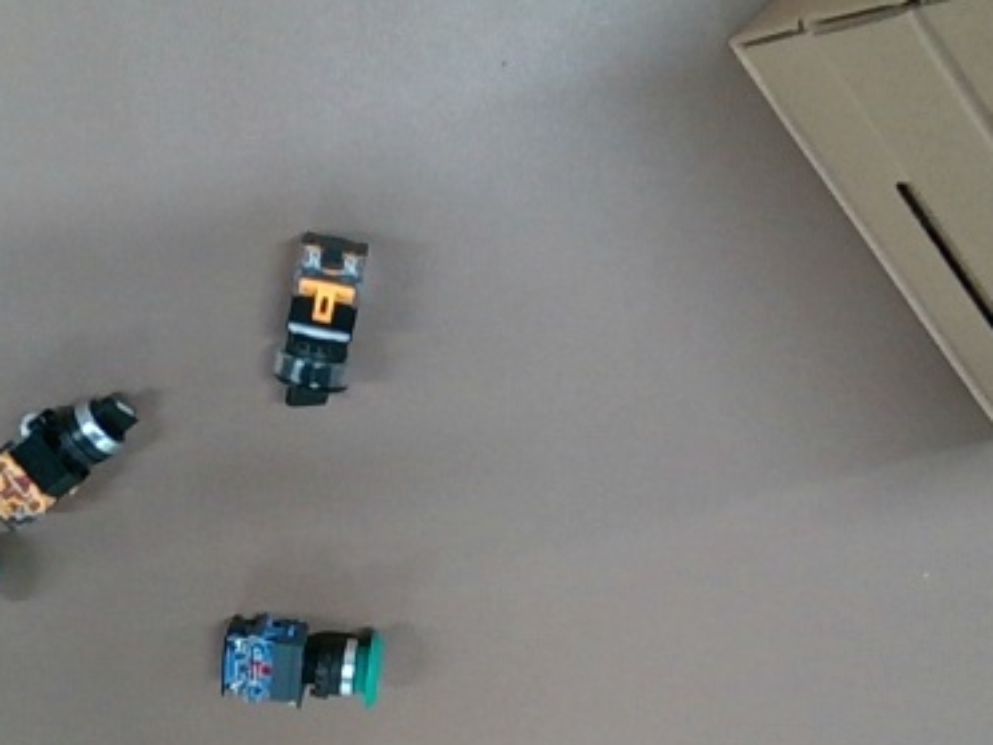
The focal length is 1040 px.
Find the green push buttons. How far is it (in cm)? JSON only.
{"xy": [302, 666], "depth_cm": 51.9}
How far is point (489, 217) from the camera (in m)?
0.48
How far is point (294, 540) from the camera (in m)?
0.52
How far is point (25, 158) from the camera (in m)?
0.46
